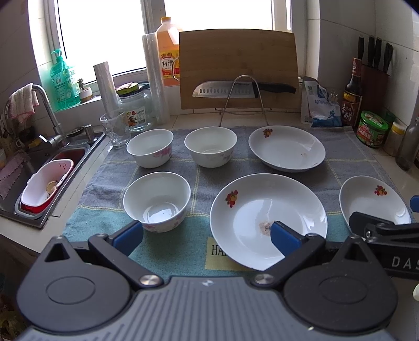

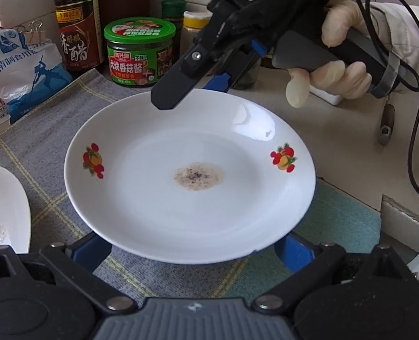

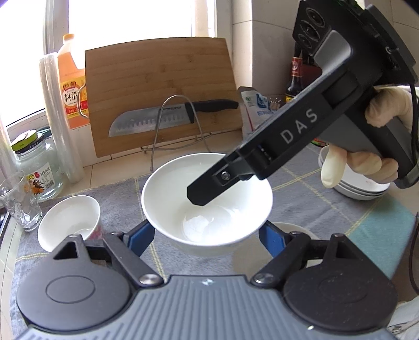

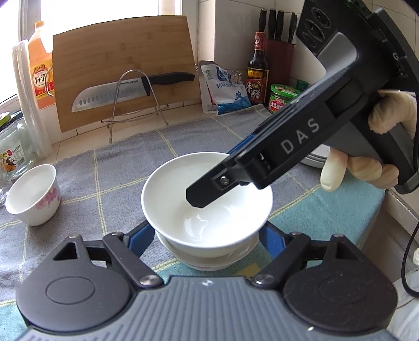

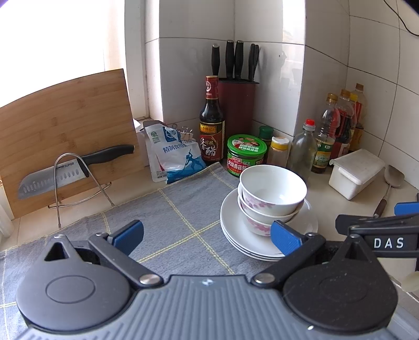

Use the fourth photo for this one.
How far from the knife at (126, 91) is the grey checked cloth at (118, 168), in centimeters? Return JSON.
{"answer_cm": 17.8}
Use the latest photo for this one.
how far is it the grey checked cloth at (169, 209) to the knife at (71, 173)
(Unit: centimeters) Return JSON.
{"answer_cm": 22.3}
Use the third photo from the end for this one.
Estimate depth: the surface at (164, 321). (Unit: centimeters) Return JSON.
{"answer_cm": 3.9}
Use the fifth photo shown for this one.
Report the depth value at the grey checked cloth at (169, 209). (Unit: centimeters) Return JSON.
{"answer_cm": 39.4}
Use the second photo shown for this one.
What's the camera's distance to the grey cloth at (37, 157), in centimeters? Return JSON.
{"answer_cm": 22.7}
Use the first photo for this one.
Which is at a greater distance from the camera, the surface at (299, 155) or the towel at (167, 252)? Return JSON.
{"answer": "surface at (299, 155)"}
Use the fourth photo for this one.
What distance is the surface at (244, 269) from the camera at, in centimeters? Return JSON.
{"answer_cm": 19.0}
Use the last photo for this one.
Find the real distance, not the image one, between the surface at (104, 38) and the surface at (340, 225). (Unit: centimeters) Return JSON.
{"answer_cm": 67.9}
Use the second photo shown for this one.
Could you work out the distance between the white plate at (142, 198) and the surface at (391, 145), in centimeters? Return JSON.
{"answer_cm": 35.4}
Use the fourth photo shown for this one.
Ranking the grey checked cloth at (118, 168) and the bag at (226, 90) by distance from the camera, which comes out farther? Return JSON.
{"answer": "bag"}
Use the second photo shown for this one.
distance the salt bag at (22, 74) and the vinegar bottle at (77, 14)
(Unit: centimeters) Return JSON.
{"answer_cm": 11.0}
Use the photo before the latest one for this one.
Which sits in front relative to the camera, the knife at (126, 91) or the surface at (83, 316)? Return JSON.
{"answer": "surface at (83, 316)"}
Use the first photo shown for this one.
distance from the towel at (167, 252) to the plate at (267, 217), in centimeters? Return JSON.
{"answer_cm": 16.3}
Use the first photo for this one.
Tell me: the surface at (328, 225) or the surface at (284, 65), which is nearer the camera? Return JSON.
{"answer": "surface at (328, 225)"}
